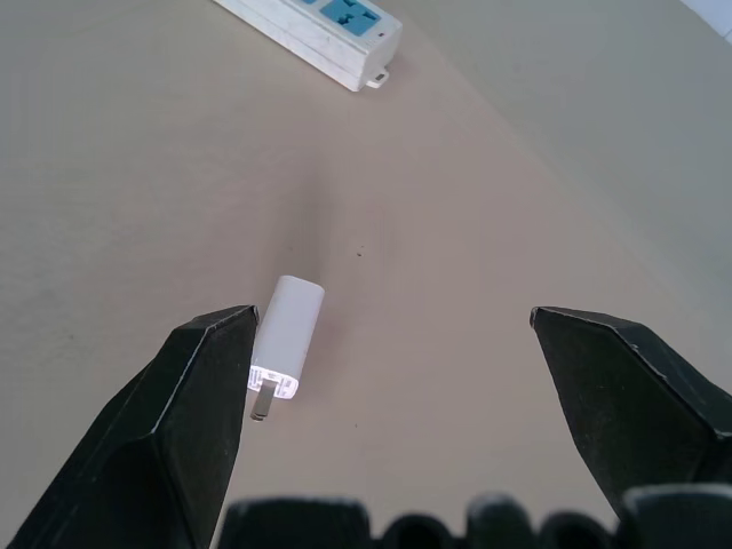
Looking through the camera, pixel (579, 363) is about 83 millimetres away.
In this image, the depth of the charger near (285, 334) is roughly 209 millimetres.
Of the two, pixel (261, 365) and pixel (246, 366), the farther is pixel (261, 365).
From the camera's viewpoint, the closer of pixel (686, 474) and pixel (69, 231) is pixel (686, 474).
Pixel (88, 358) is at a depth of 199 millimetres.
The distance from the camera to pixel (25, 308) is 202 millimetres.
